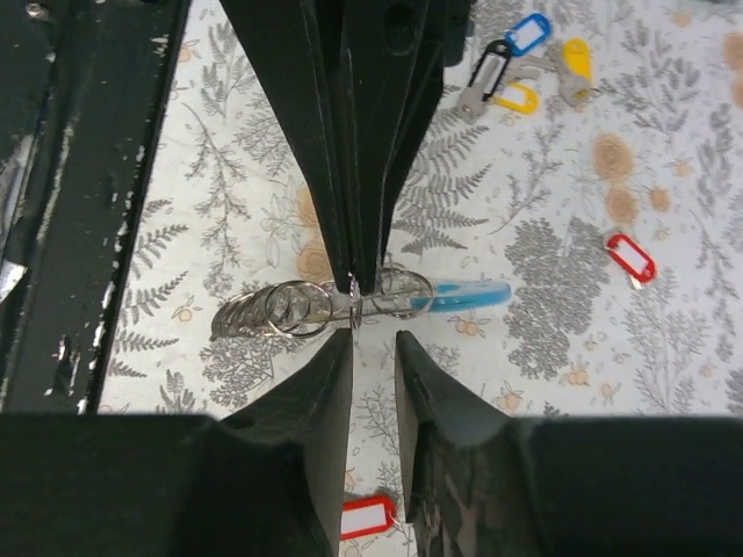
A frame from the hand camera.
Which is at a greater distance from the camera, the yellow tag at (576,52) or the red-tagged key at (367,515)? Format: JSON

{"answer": "yellow tag"}

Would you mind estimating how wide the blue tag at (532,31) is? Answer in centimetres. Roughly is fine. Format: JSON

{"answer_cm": 2}

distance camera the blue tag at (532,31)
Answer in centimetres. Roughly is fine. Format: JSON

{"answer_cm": 36}

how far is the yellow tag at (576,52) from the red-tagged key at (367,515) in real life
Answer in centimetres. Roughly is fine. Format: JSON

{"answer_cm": 39}

